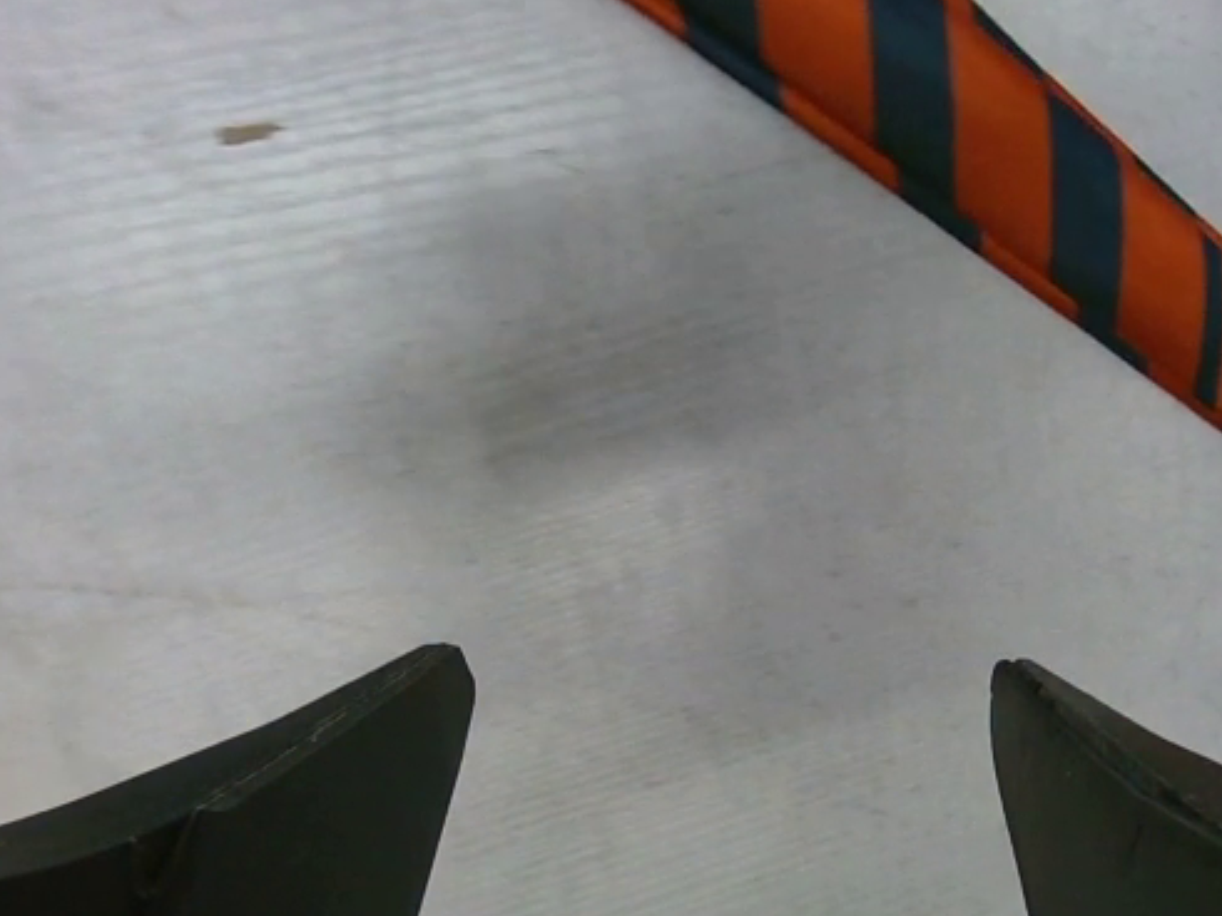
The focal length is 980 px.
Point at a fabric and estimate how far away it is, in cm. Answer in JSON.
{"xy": [867, 48], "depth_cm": 21.8}
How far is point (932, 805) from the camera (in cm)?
30.2
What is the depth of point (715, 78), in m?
0.218
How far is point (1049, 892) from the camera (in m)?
0.120
